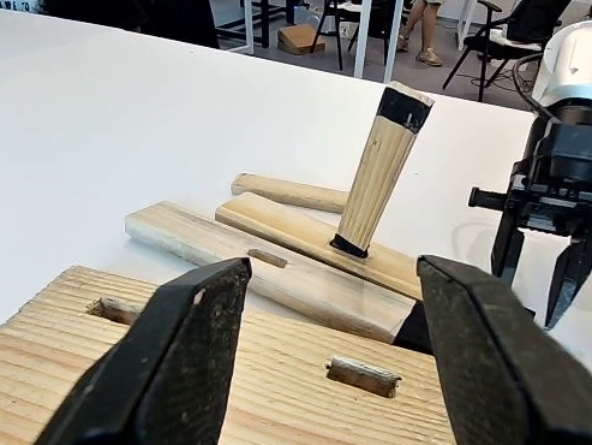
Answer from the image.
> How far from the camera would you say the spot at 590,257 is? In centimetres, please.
Depth: 21.8 centimetres.
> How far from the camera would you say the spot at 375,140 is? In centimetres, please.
Depth: 23.1 centimetres.
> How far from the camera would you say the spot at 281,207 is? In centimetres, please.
Depth: 31.2 centimetres.
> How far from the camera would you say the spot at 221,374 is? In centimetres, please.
Depth: 8.0 centimetres.
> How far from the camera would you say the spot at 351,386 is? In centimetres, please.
Depth: 18.0 centimetres.
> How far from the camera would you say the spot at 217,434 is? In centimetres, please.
Depth: 7.8 centimetres.
